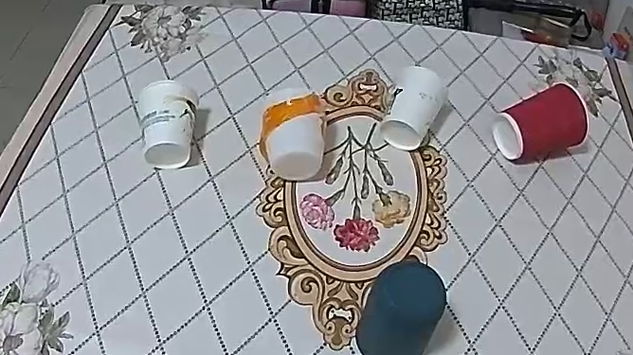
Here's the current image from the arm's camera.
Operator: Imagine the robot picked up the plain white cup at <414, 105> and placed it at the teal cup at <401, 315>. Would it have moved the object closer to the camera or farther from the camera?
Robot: closer
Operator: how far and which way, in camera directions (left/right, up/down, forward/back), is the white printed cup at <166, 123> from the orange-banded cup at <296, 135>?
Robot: left: 0.150 meters / up: 0.018 meters / forward: 0.018 meters
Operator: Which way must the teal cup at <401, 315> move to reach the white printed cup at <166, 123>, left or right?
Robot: left
